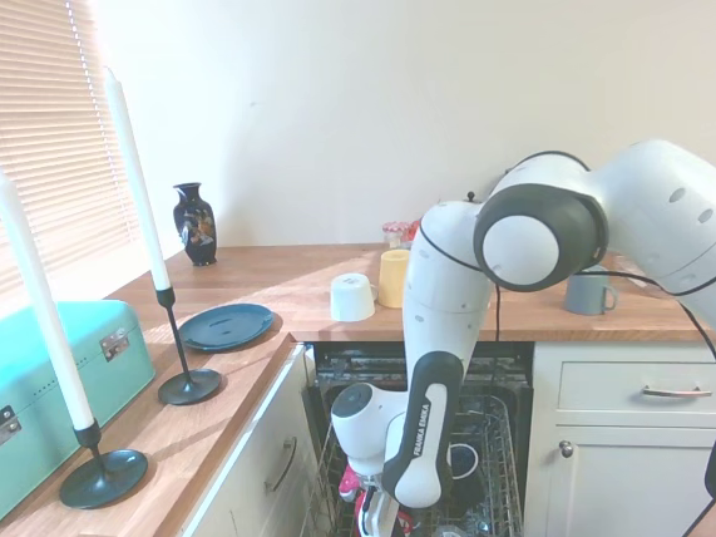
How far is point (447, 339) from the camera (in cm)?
61.9
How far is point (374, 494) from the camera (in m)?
0.817
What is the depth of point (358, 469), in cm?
79.3
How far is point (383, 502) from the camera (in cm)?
81.9
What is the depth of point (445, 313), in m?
0.615
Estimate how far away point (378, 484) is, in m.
0.803
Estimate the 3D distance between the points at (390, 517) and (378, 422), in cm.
20.3
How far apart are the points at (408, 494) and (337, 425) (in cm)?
14.3
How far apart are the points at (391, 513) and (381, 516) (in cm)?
3.7
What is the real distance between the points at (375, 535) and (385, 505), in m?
0.056
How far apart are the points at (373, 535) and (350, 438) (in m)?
0.170
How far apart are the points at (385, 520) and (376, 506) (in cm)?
4.4
